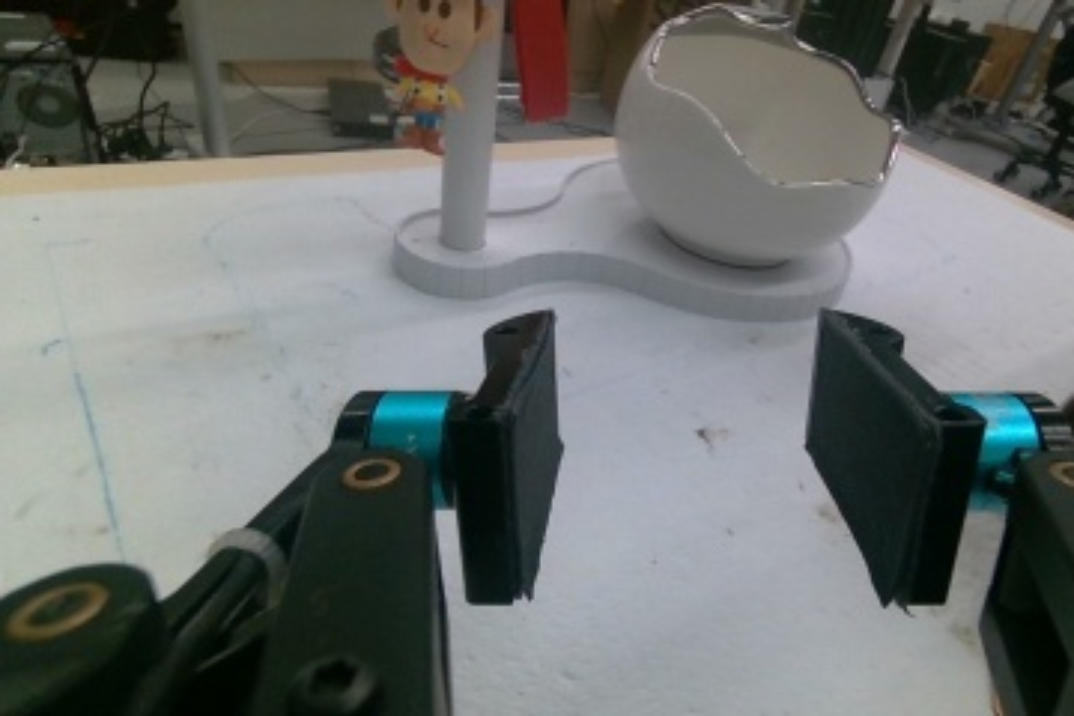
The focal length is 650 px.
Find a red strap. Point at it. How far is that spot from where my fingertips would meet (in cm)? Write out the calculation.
Where the fingertips would meet: pixel (685, 401), depth ≈ 11.4 cm
Red strap: pixel (544, 105), depth ≈ 26.4 cm
Ahead = object depth - fingertip depth = 26.4 - 11.4 = 15.0 cm
Right of the fingertips ≈ -4.4 cm
Down from the fingertips ≈ -11.1 cm
Straight-line distance = sqrt(ahead^2 + right^2 + down^2) = sqrt(15.0^2 + (-4.4)^2 + (-11.1)^2) = 19.2 cm
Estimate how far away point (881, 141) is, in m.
0.320
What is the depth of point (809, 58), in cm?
34.2
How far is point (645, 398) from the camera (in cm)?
25.0
